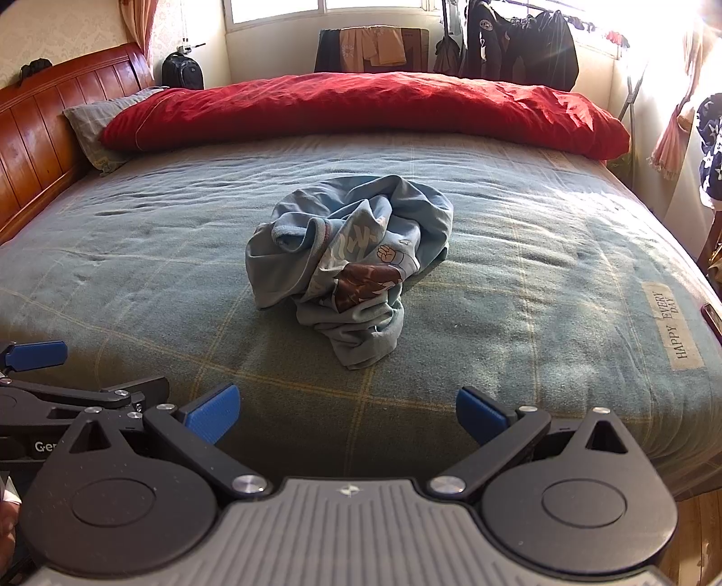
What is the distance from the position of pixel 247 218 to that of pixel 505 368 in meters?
0.433

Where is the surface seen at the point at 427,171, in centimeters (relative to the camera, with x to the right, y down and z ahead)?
(15.5, -27.2, 61.1)

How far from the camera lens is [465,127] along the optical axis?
2.567 ft

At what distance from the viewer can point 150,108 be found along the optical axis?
0.954 meters

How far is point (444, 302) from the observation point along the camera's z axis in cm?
34.8

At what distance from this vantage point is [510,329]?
1.050ft

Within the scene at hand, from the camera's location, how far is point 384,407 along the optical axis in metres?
0.281

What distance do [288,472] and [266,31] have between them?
295.3 centimetres

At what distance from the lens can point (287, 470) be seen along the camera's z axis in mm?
280

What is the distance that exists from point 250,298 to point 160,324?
0.115 metres

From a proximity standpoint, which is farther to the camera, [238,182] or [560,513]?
[238,182]

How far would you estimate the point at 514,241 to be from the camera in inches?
16.69

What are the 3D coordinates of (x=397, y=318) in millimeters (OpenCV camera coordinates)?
(46, 8, 315)

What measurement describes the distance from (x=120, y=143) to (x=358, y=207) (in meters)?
1.210

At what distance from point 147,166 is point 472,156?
3.155 feet

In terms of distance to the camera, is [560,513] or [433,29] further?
[433,29]

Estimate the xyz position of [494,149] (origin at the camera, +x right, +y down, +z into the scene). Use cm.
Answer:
(37.2, -40.9, 73.0)

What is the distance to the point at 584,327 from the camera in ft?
1.026

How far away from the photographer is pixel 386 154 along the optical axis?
69.9 cm

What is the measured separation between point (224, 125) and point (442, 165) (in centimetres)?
66.7

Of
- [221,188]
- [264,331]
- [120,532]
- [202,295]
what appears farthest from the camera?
[221,188]

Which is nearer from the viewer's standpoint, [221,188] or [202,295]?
[202,295]

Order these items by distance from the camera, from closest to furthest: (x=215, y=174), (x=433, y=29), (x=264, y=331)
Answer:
(x=264, y=331), (x=215, y=174), (x=433, y=29)
